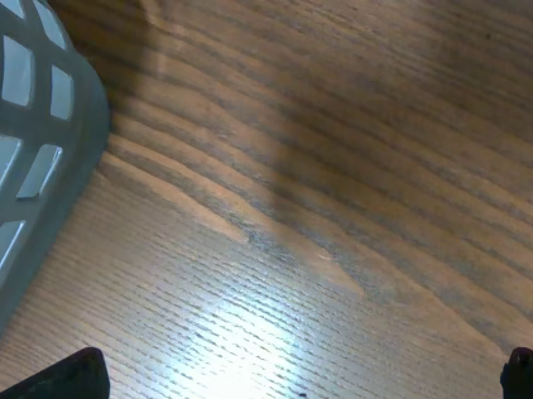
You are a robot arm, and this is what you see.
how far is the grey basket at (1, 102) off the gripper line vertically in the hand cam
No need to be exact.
up 2 in

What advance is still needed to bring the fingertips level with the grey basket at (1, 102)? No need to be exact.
approximately 2 in

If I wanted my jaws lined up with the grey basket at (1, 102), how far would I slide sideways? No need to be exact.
left 3 in

